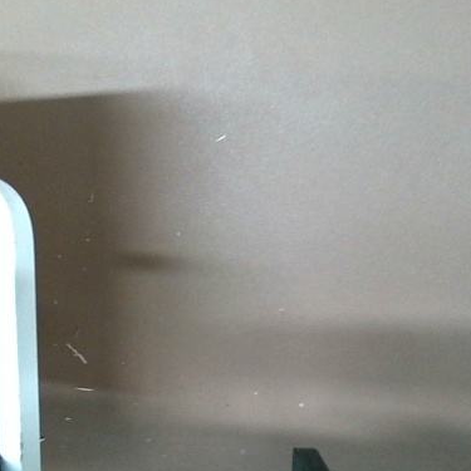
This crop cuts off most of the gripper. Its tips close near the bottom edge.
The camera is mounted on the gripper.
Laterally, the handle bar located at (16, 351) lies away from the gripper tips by 3.4 cm to the left.
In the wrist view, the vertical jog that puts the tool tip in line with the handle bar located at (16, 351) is 4.6 cm up.
